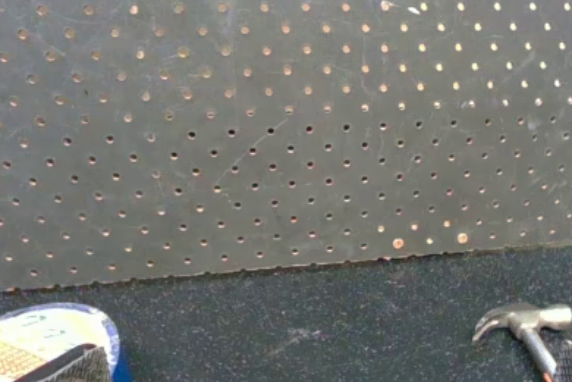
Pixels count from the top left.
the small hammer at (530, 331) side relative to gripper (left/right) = right
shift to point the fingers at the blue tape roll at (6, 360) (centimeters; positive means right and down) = (-16, 11)
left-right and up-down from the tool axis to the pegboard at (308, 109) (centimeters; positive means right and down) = (-2, 2)
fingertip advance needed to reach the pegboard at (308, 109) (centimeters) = 23
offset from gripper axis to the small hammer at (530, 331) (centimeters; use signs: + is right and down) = (12, 13)
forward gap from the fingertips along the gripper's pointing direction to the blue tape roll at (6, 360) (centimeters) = 9
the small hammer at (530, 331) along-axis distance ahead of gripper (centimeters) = 15
